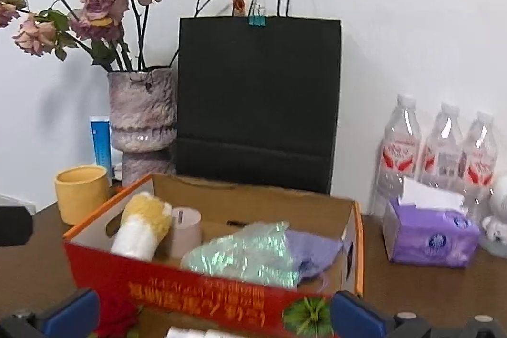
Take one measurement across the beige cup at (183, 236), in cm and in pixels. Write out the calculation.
Physical size ≈ 7.5 cm
Edge pixels: (176, 260), (192, 208)
Apparent size = √((192 - 176)² + (260 - 208)²) = 54 px
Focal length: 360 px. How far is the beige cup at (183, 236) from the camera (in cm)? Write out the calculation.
Distance from the camera = focal length · physical size / apparent size = 360 · 7.5 / 54 = 50.0 cm
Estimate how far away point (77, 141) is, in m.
0.835
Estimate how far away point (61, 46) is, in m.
0.524
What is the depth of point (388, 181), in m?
0.534
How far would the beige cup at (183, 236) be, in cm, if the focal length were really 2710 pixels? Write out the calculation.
Distance from the camera = focal length · physical size / apparent size = 2710 · 7.5 / 54 = 376.4 cm
